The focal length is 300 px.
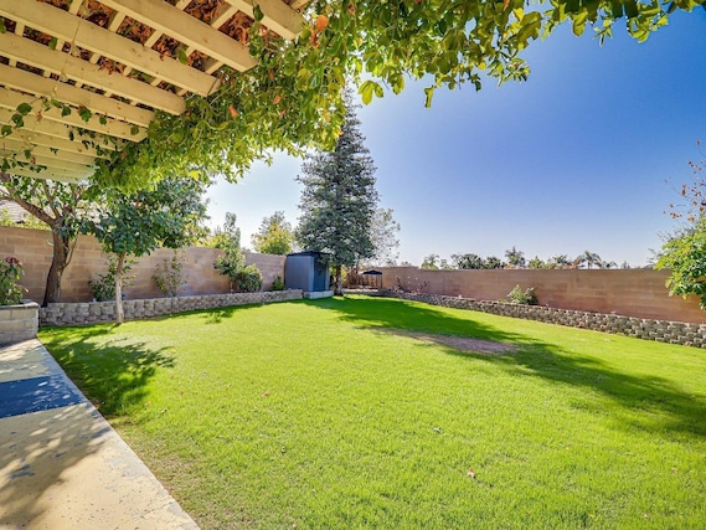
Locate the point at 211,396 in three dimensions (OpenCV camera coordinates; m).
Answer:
(-1.43, 1.33, 3.04)

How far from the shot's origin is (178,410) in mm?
2734

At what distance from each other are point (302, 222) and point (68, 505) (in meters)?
14.8

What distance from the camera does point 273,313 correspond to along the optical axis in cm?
893

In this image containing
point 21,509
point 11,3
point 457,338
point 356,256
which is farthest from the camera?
point 356,256

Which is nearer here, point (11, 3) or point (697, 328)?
point (11, 3)

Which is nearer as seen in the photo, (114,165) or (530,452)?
(530,452)

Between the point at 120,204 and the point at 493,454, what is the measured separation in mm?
8140

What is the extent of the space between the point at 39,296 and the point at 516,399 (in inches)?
397

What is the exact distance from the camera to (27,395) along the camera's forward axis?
2.94 meters

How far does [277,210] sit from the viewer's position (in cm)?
3497

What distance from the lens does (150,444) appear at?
7.24ft

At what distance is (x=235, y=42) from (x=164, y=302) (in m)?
8.36

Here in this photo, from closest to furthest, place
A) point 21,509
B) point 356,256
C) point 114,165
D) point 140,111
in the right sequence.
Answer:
point 21,509 < point 140,111 < point 114,165 < point 356,256

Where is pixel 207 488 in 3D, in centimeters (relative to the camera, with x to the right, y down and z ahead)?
(-84, 130, 176)

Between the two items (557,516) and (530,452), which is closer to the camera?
(557,516)

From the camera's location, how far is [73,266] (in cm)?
774

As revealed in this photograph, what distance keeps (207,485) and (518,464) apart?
204 cm

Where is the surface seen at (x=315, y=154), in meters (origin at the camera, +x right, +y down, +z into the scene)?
(-2.01, -6.07, 16.35)

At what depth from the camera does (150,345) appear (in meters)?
5.06

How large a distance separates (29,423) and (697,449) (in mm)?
5320

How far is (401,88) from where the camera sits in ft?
4.91

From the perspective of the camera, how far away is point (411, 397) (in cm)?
315
